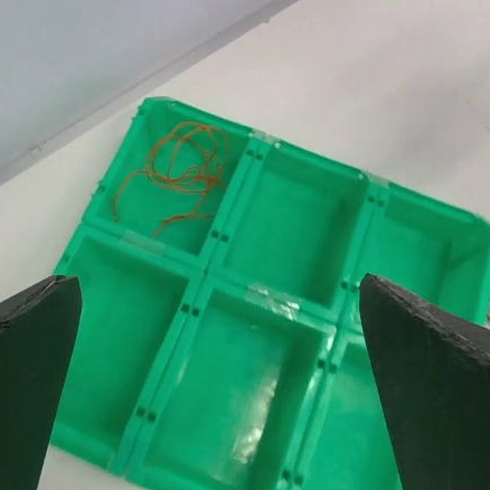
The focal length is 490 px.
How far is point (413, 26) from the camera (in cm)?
63.2
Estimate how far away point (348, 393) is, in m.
0.46
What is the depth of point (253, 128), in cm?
51.2
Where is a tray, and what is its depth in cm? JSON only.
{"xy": [228, 412], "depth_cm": 45.1}
